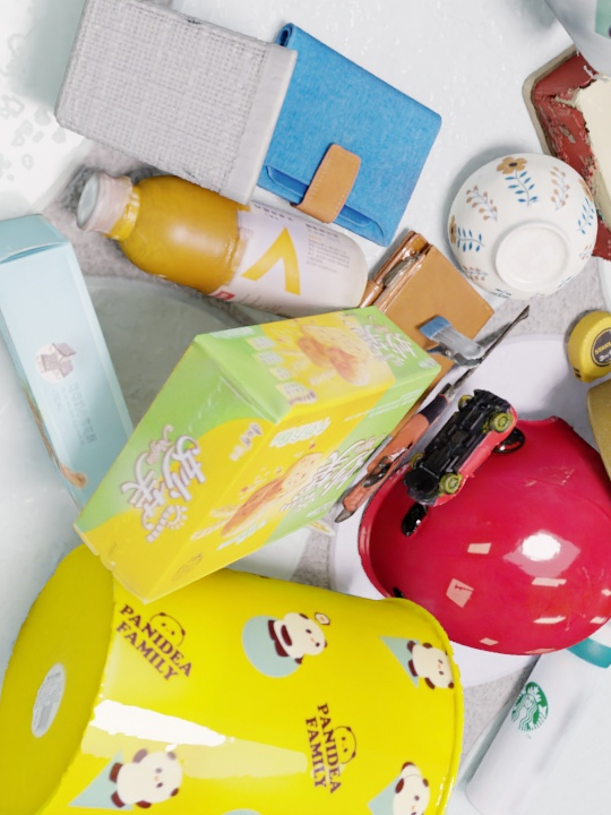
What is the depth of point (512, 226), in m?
0.741
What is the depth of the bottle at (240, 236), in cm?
67.3
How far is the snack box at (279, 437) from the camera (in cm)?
66.0
